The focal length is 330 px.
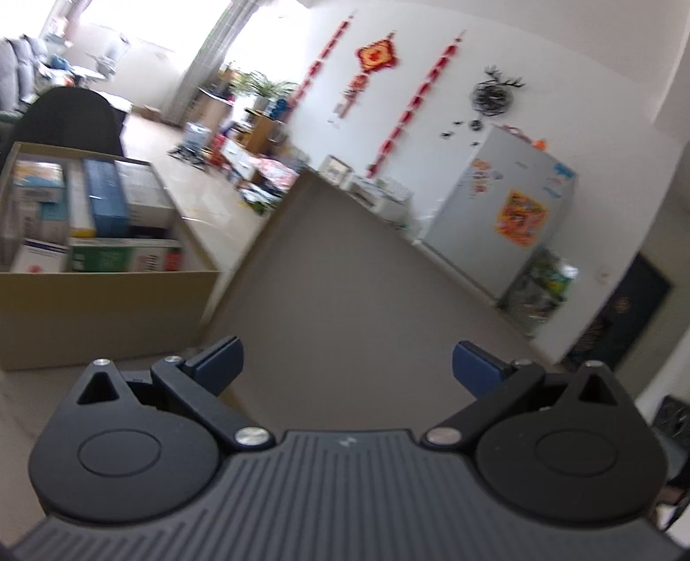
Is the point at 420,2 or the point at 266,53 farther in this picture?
the point at 266,53

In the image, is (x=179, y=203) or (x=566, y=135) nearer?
(x=566, y=135)

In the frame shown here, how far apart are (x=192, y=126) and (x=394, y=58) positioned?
2.264 m

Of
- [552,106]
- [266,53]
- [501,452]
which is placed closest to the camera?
[501,452]

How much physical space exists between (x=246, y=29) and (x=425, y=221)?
399.5cm

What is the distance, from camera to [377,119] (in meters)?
2.468

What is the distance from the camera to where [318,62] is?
284.8 centimetres

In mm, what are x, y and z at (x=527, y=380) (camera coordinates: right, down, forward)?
(52, 29, 80)

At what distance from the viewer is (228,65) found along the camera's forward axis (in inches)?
151.49

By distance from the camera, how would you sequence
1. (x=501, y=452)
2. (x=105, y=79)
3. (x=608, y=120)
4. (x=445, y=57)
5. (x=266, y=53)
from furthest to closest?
(x=266, y=53)
(x=105, y=79)
(x=445, y=57)
(x=608, y=120)
(x=501, y=452)

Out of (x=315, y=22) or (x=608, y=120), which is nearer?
(x=608, y=120)

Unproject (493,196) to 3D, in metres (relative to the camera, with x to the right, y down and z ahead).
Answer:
(0.691, -0.385, 1.384)

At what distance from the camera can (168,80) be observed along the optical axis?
3.500 metres

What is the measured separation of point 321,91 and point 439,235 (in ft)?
7.110

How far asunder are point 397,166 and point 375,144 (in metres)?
0.303

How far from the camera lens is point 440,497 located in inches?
1.94

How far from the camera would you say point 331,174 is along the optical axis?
2.678 metres

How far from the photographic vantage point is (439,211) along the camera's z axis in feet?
5.104

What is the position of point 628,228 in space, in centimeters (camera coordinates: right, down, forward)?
(160.0, -27.2, 132.4)

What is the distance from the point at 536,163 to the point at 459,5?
6.130ft

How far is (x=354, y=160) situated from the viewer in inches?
102.18

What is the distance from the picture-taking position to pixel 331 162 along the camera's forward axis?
8.874ft

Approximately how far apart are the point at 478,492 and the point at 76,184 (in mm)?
453
